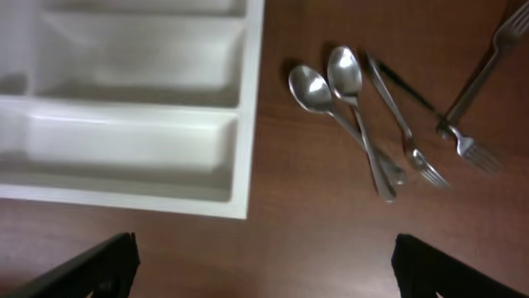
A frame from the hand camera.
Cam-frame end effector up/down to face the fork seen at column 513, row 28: Up.
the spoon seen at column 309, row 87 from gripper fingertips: 10 inches.
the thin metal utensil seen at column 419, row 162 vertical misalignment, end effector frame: Down by 3 inches.
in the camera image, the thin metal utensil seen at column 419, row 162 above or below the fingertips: Above.
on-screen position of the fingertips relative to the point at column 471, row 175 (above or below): Below.
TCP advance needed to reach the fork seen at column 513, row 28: 12 inches.
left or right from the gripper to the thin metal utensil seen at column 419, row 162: Right.
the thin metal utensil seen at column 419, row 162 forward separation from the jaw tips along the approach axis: 9 inches.
